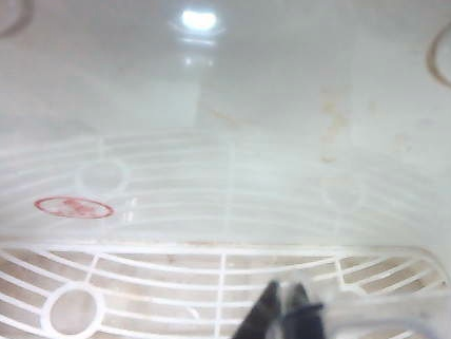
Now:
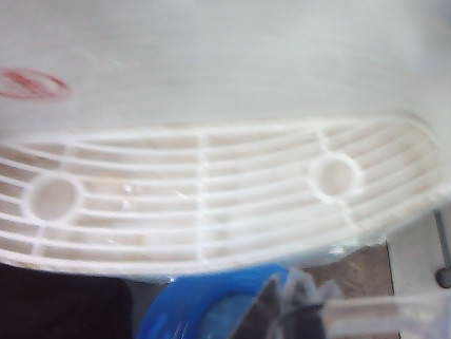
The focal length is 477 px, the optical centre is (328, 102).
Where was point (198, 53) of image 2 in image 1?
[250, 200]
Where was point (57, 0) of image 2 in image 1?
[144, 161]
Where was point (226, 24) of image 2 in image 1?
[285, 185]
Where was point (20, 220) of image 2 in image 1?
[37, 330]
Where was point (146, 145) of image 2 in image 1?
[170, 261]
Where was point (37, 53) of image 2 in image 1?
[103, 190]
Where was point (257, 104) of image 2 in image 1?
[286, 235]
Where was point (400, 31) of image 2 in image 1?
[439, 200]
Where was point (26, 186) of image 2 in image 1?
[48, 295]
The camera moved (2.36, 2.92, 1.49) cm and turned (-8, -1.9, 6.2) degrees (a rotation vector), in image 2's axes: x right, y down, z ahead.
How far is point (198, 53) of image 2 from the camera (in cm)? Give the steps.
Match in image 1: (250, 200)
Lens distortion: small
With the camera's turn undone = (250, 200) rotated by (8, 1.9, -6.2) degrees = (275, 139)
Shift in y = 139 - 53 = 86 px
Pixels from centre = 139 - 102 = 37 px
Depth = (focal length * move down - pixels from centre * move ahead) / shift = (477 * 2.92 - 37 * 1.49) / 86 = (1392.84 - 55.13) / 86 = 1337.71 / 86 = 15.6 cm
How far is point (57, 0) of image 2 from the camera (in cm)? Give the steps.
Match in image 1: (144, 161)
Lens distortion: small
With the camera's turn undone = (144, 161) rotated by (8, 1.9, -6.2) degrees = (167, 112)
Shift in y = 112 - 0 = 112 px
Pixels from centre = 112 - 102 = 10 px
Depth = (focal length * move down - pixels from centre * move ahead) / shift = (477 * 2.92 - 10 * 1.49) / 112 = (1392.84 - 14.9) / 112 = 1377.94 / 112 = 12.3 cm
